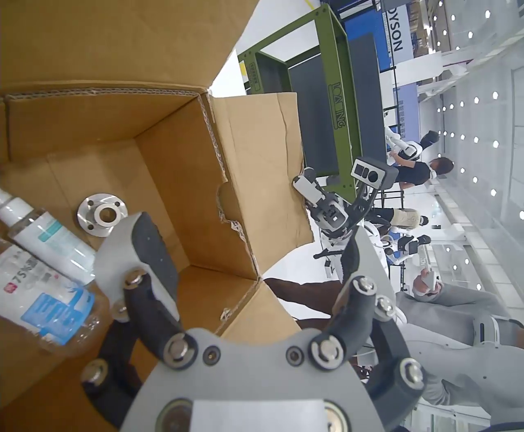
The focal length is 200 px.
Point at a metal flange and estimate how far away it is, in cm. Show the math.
Pixel: (101, 213)
Endpoints: (84, 230), (116, 196)
Size in pixels = √((116 − 84)² + (230 − 196)²) = 47 px
Actual size ≈ 5.6 cm
Depth = focal length × actual size ÷ size in pixels = 200 × 5.6 ÷ 47 = 23.8 cm
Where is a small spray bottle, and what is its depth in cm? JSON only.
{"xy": [45, 233], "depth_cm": 17.3}
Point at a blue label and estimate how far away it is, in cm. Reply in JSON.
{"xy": [43, 297], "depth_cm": 15.6}
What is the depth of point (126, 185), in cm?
27.3
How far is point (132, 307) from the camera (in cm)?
6.8
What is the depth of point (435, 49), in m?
4.171
